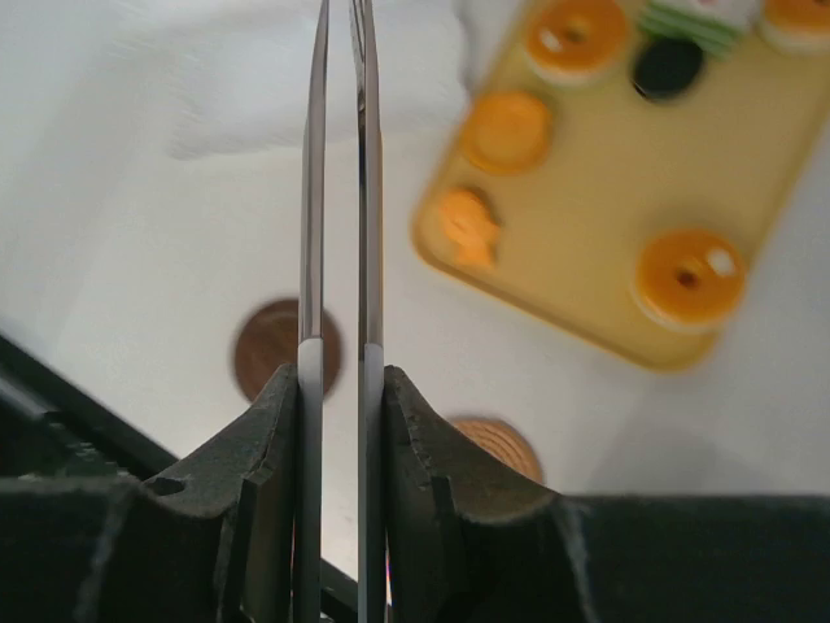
Input: If the arm reached for the image centre instead of the black round, which way would it be off from the black round, left or right?
A. left B. right
Output: A
Input: To move the black round farther from the middle of the picture, which way would it have to go, left or right?
A. left B. right
Output: B
Input: A scan reads the image's pixels row by row starting from the top. Which does it reach first, the round orange toy tart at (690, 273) or the black round?
A. the black round B. the round orange toy tart
Output: A
Input: After a quarter turn clockwise of the image, which of the black round or the round orange toy tart lies closer to the left edge?
A. the black round B. the round orange toy tart
Output: B
